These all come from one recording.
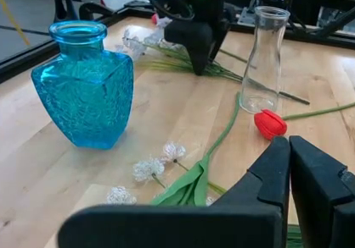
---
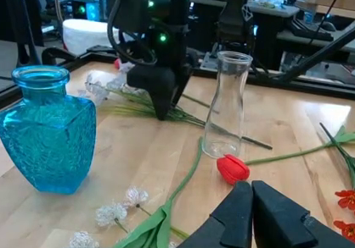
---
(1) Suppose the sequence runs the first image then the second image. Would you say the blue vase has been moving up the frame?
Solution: No.
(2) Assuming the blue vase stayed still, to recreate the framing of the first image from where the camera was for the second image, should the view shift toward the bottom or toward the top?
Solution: Toward the bottom.
